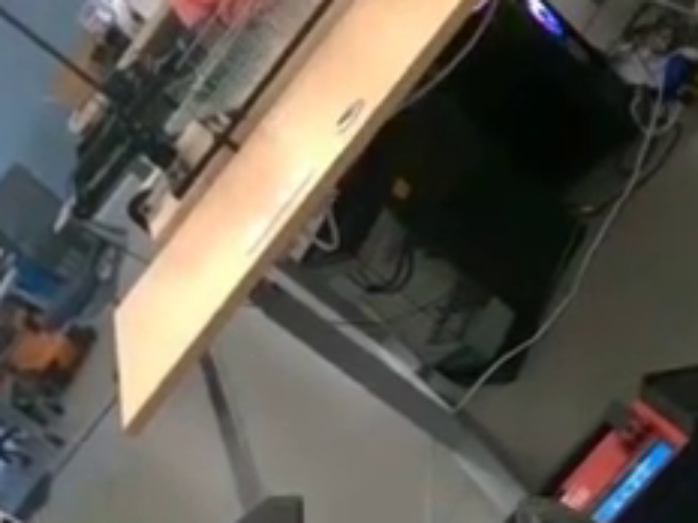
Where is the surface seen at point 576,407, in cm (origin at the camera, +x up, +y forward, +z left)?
(-32.0, 211.1, -49.3)

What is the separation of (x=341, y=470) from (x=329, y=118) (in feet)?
4.049

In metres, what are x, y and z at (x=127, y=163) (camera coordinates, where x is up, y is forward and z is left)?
(0.265, 2.729, 0.613)

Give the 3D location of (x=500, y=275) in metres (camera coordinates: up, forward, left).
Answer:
(-0.037, 2.349, -0.361)

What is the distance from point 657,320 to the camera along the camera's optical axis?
2086 millimetres

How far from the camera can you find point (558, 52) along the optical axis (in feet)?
8.207

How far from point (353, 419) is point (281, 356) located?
2.693ft

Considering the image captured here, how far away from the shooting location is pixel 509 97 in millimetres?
2510

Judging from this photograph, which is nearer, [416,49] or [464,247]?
[416,49]

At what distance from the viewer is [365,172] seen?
220.3 centimetres

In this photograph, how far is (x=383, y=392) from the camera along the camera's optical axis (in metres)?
2.134

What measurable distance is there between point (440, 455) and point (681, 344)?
67.5cm

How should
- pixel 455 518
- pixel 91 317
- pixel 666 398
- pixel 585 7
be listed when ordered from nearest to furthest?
pixel 666 398 < pixel 455 518 < pixel 585 7 < pixel 91 317

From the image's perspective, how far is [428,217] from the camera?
2.265m

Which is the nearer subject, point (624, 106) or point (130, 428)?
point (130, 428)

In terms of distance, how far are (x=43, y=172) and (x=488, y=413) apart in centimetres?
297.2

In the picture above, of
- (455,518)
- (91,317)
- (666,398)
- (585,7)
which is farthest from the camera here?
(91,317)

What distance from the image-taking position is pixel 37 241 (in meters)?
4.679

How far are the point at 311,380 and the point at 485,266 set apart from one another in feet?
3.693

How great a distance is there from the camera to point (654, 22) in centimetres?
276.9

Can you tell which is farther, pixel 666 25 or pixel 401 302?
pixel 666 25

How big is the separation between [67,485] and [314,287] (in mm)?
3093

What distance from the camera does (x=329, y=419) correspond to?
2.999m
